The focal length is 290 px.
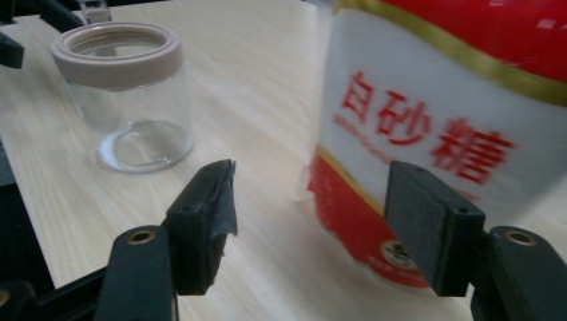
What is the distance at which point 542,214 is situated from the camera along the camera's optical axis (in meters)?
0.238

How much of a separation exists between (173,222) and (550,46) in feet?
0.381

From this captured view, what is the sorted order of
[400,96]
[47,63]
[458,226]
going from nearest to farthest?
[458,226], [400,96], [47,63]

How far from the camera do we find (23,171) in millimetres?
227

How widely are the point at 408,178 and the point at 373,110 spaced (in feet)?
0.169

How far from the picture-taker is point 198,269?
7.1 cm

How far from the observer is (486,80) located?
0.098 m

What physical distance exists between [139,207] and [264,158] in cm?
10.7

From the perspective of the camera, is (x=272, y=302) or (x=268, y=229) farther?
(x=268, y=229)

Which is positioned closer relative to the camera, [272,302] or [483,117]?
[483,117]

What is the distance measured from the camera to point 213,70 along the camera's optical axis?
1.257 feet

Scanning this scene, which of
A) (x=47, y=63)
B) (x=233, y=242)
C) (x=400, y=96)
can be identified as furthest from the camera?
(x=47, y=63)

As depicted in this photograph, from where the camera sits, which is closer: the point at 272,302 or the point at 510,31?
the point at 510,31

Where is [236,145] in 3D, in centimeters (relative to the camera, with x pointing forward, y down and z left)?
(27.1, -1.4, 4.4)

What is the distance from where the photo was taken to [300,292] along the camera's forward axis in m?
0.174

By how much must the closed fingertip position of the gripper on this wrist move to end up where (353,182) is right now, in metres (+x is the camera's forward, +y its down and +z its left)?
(0.038, 0.005, -0.028)

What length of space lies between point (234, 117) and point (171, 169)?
0.306 feet

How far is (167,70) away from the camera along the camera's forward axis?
19.1 cm

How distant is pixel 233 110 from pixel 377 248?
21.5 cm

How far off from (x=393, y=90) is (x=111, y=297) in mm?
117

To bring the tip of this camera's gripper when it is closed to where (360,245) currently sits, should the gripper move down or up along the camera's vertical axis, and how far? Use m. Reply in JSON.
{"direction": "down", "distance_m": 0.042}

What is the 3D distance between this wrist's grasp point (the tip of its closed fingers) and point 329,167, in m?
0.053

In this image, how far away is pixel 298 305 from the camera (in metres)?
0.168

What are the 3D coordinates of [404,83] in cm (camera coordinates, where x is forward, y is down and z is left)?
(11.7, -3.1, -4.9)

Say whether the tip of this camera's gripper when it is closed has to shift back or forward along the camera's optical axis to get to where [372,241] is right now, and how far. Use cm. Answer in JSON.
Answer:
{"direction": "forward", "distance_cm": 4.6}

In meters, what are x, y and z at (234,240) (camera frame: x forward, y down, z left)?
(0.197, 0.054, 0.033)

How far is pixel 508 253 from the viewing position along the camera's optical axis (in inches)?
2.34
